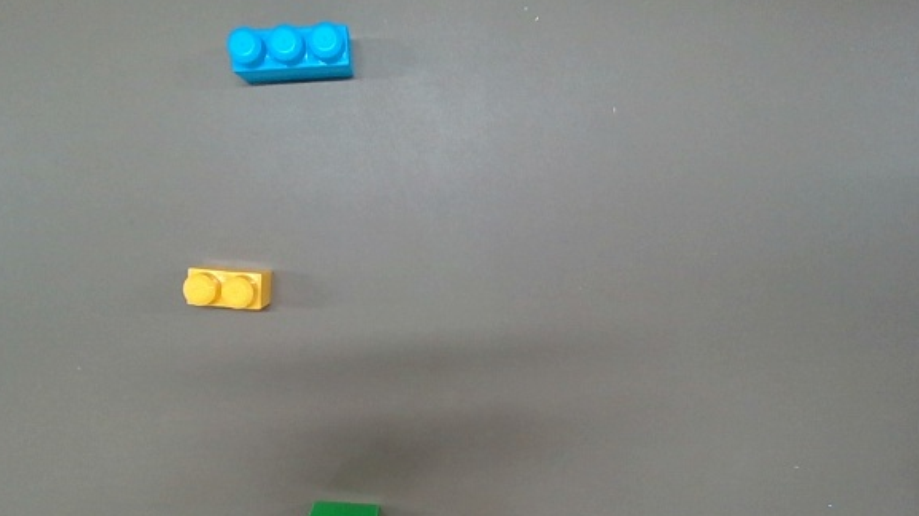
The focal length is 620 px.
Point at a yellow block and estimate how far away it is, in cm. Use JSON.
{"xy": [220, 289], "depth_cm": 51.7}
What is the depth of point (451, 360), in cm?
56.7
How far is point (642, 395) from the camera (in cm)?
57.3
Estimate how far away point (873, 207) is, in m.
0.549
